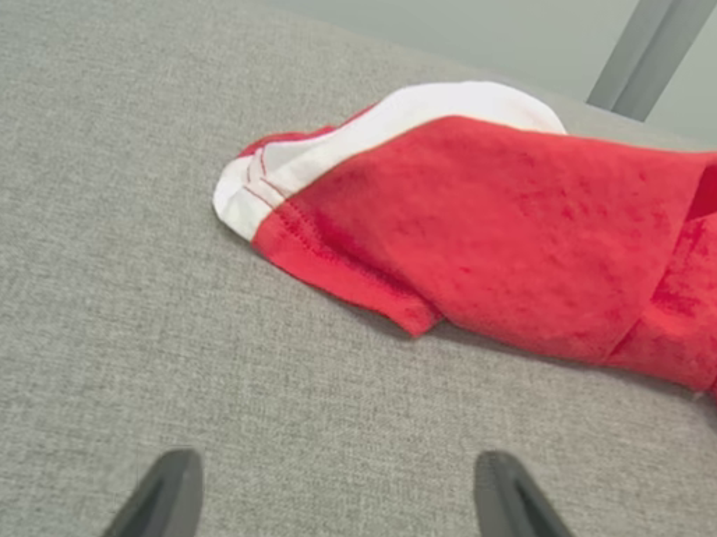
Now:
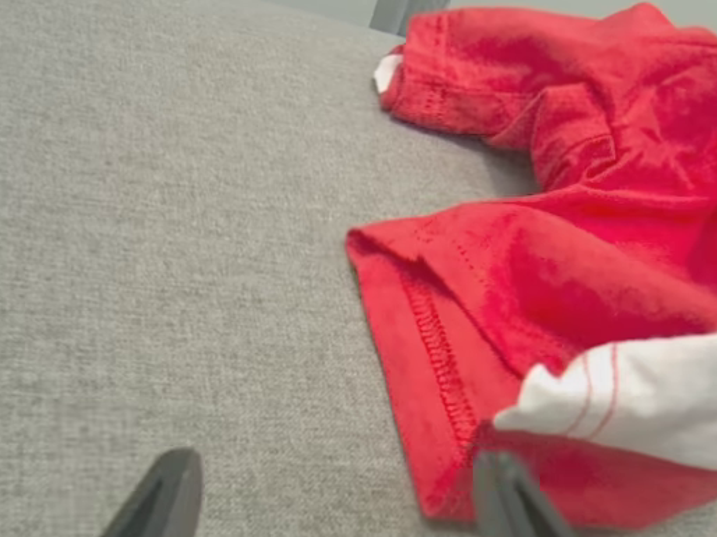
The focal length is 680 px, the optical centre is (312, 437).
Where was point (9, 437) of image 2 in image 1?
[397, 379]
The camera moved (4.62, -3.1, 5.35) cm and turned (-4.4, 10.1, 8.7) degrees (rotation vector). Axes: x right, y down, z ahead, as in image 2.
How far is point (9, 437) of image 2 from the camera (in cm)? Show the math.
Same point in image 1: (397, 379)
Lens distortion: small
Without the rotation = (397, 379) rotated by (4.4, -10.1, -8.7) degrees = (264, 323)
Parallax in x = 264 - 9 = 255 px
Pixels from centre = 264 - 312 = -48 px
Depth = (focal length * move right - pixels from centre * move ahead) / parallax = (680 * 4.62 - (-48) * 5.35) / 255 = (3141.6 - (-256.8)) / 255 = 3398.4 / 255 = 13.3 cm
